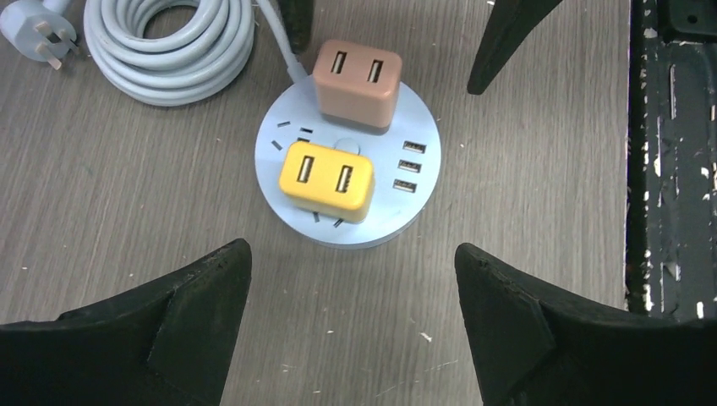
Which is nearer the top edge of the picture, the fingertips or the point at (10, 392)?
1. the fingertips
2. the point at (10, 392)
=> 1. the fingertips
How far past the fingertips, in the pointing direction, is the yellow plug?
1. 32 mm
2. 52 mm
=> 1. 32 mm
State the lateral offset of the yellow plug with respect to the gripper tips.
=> left 11 mm
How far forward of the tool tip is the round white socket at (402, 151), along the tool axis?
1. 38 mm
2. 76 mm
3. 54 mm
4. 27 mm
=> 2. 76 mm
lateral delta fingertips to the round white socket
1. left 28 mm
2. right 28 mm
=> 2. right 28 mm
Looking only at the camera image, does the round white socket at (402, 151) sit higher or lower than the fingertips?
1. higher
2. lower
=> 1. higher
